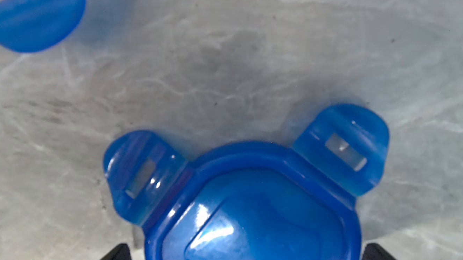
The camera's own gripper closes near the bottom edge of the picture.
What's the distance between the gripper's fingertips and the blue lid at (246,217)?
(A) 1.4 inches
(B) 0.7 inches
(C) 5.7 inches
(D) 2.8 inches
B
